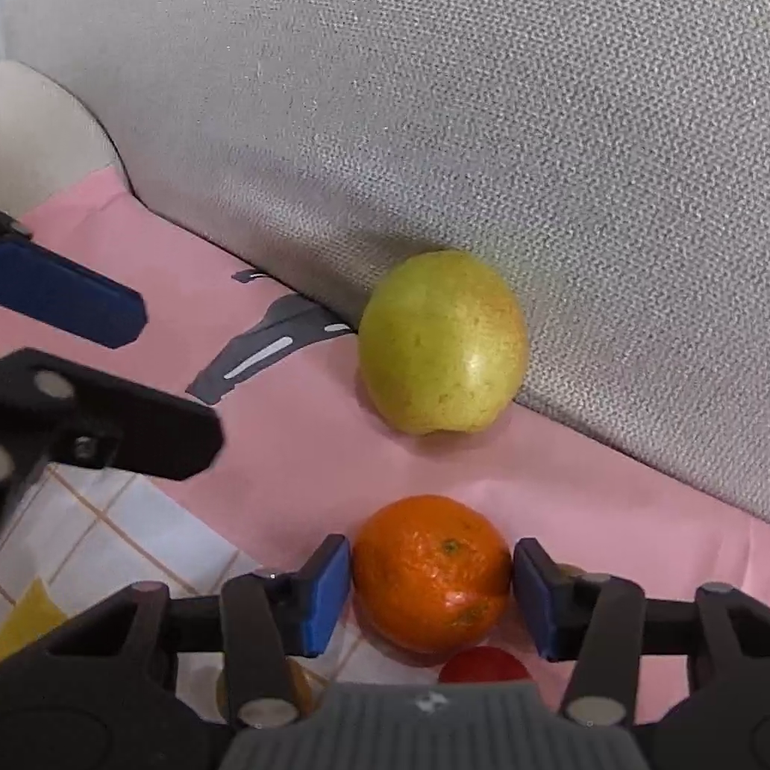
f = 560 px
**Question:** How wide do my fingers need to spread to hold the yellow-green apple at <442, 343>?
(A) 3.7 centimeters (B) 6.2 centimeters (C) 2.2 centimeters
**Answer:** (B) 6.2 centimeters

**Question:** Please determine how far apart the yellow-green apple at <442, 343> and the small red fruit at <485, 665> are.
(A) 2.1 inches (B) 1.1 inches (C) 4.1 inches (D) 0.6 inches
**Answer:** (C) 4.1 inches

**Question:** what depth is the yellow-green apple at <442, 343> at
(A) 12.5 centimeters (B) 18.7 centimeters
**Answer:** (B) 18.7 centimeters

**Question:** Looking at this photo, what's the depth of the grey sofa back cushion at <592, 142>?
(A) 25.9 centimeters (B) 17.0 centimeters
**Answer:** (B) 17.0 centimeters

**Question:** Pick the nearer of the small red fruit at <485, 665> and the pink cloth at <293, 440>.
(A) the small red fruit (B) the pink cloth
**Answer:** (A) the small red fruit

